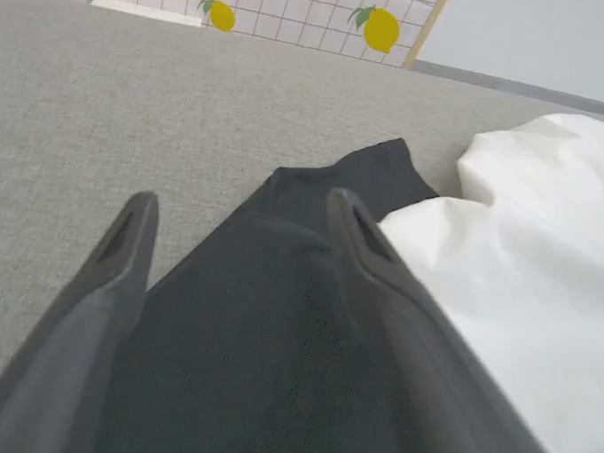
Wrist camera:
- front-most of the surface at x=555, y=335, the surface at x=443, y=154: the surface at x=555, y=335
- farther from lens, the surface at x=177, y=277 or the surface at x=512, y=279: the surface at x=512, y=279
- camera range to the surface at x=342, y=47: 36.1 inches
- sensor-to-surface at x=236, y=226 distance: 8.2 inches
